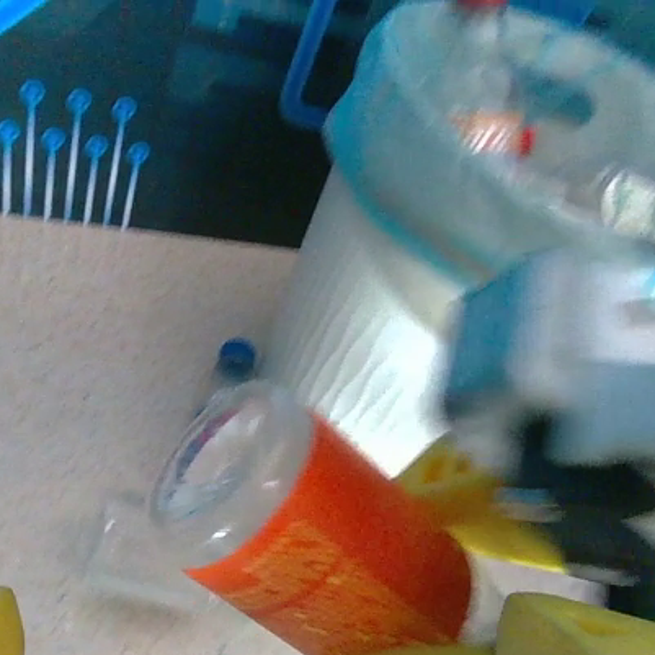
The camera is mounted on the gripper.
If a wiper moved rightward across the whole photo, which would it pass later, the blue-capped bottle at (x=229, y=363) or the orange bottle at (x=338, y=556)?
the orange bottle

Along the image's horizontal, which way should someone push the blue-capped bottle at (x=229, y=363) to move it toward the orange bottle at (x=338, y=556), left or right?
right

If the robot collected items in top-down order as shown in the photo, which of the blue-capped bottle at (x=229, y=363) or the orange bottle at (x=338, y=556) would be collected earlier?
the blue-capped bottle

